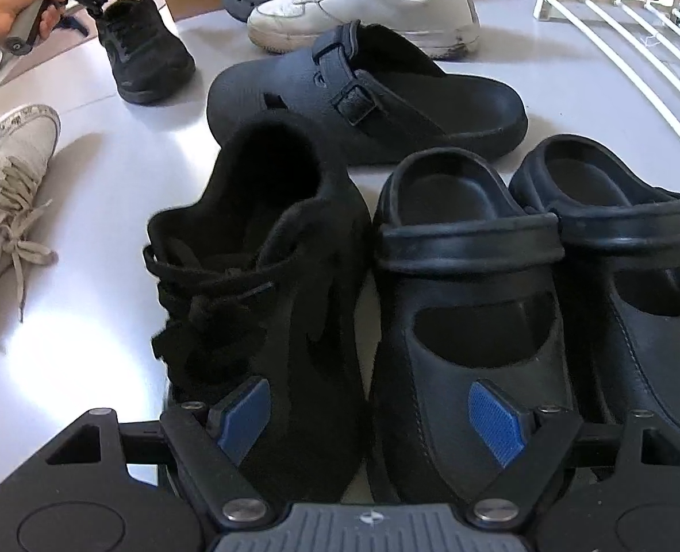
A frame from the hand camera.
Is the surface at (152, 187) at a shallower depth than the surface at (462, 440)? Answer: No.
How far into the scene is the surface at (673, 141), counting from the camera? Answer: 32.5 centimetres.
quick q: the surface at (142, 363) farther from cam than the surface at (73, 191)? Answer: No.
Find the distance between the surface at (370, 293) and the camera. Answer: 29.3 centimetres.
How far is the surface at (448, 177) from me, looking through this camera? Answer: 27.7 centimetres.
